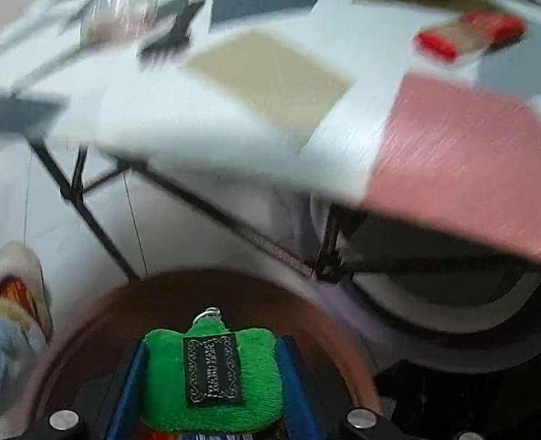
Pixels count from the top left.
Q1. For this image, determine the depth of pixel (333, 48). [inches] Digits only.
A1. 6.4

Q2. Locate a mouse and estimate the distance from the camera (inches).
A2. No mouse in view

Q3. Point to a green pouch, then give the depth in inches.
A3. (212, 381), 3.9 inches

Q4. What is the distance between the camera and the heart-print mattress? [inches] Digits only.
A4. Heart-print mattress not visible

